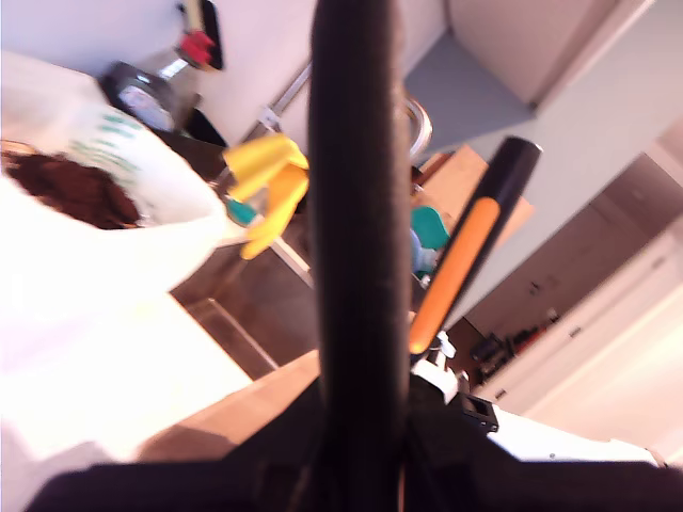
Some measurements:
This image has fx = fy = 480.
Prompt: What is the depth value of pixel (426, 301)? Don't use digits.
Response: two hundred thirty-two millimetres

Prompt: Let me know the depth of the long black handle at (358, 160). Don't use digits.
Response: seventy-three millimetres

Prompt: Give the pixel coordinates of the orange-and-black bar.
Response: (470, 251)

